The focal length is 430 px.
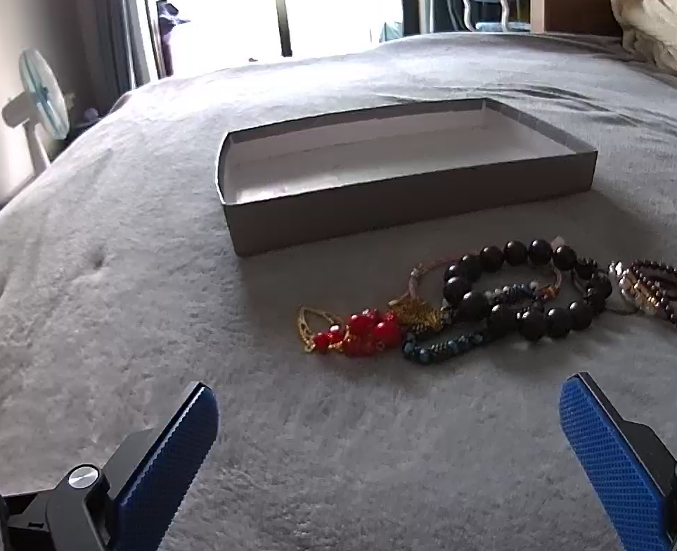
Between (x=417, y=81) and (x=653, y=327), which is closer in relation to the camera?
(x=653, y=327)

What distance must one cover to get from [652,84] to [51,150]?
2156mm

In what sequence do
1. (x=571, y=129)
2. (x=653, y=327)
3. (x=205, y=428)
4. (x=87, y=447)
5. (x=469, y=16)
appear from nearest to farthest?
(x=205, y=428), (x=87, y=447), (x=653, y=327), (x=571, y=129), (x=469, y=16)

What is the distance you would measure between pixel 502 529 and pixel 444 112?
43.2cm

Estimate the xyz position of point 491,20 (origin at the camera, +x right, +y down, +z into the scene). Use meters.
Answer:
(0.606, -1.055, 1.485)

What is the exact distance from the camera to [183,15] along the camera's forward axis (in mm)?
2461

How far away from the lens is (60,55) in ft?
5.935

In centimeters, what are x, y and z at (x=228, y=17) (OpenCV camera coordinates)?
(-78.7, -170.7, 248.5)

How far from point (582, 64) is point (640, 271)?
2.942 ft

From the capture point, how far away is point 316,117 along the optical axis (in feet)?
1.388

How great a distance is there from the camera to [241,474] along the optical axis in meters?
0.140

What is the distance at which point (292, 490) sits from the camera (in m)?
0.132

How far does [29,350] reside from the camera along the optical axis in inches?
8.50

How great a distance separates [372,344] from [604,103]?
615 mm

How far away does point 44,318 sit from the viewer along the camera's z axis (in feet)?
0.796

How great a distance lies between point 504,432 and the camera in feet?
0.464

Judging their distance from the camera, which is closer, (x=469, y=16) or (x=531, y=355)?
(x=531, y=355)

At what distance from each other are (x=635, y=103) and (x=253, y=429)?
796mm

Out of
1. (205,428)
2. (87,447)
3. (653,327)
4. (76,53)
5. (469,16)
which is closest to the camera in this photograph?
(205,428)

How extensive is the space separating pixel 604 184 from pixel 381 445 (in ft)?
1.010

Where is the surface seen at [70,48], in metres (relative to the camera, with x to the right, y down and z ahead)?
(-1.587, -1.259, 1.890)

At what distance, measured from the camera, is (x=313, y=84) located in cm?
73.2
